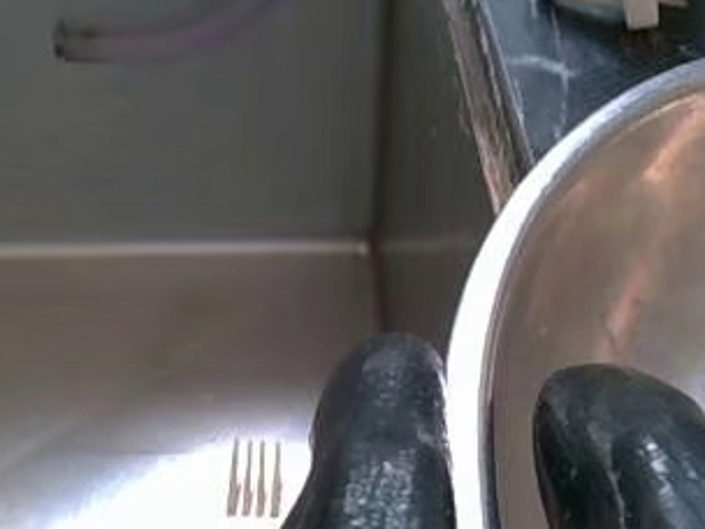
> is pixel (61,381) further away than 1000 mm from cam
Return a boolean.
false
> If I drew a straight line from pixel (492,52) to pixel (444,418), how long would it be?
145 mm
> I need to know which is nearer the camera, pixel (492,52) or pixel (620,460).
pixel (620,460)
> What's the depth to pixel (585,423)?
81 mm
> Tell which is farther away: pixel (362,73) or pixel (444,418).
pixel (362,73)
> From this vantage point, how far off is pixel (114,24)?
415 mm
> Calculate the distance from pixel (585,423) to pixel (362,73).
361 mm
